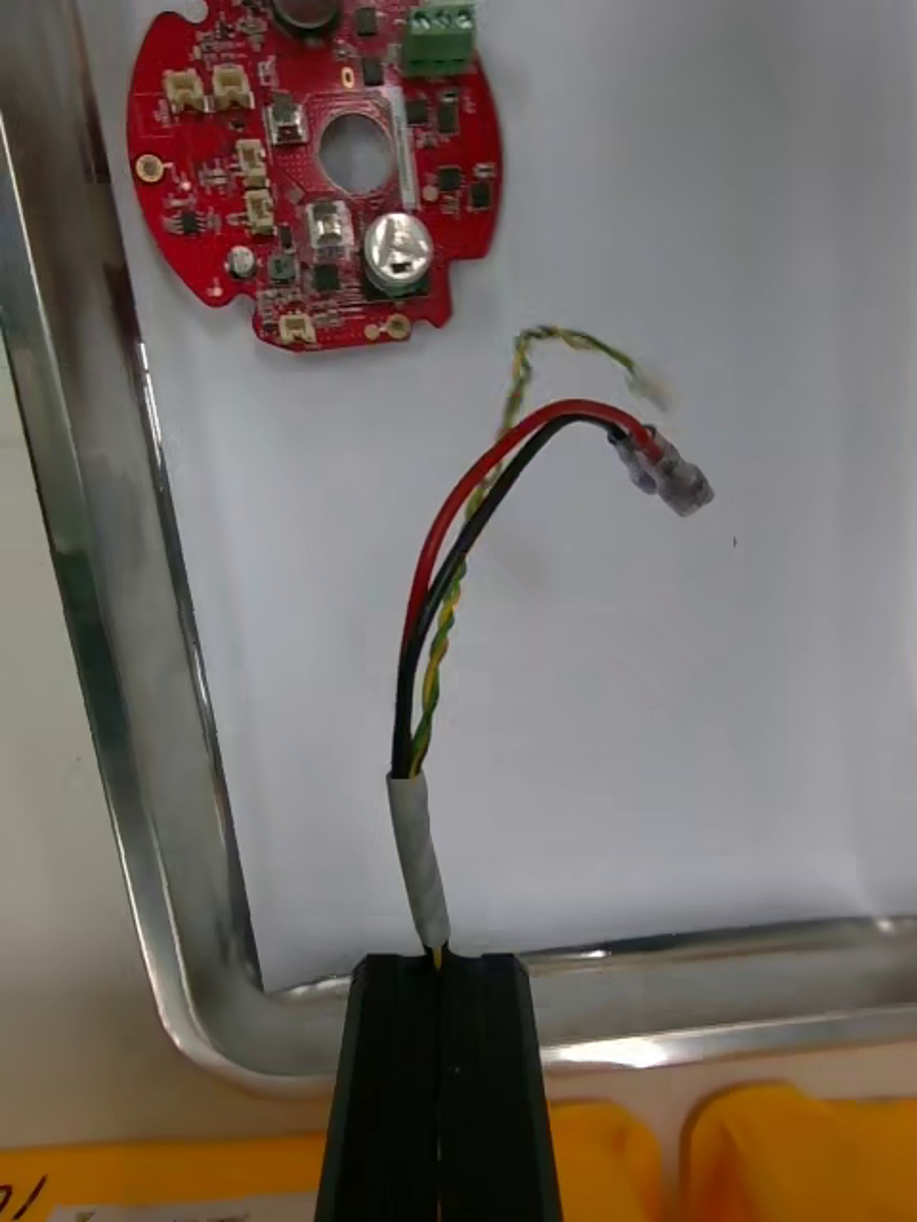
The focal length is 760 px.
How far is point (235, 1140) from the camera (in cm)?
25.6
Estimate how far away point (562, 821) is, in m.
0.23
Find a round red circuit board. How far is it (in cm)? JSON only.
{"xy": [316, 174], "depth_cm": 18.5}
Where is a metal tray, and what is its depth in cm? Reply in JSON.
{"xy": [115, 669], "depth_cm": 19.3}
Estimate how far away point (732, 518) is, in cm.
21.2
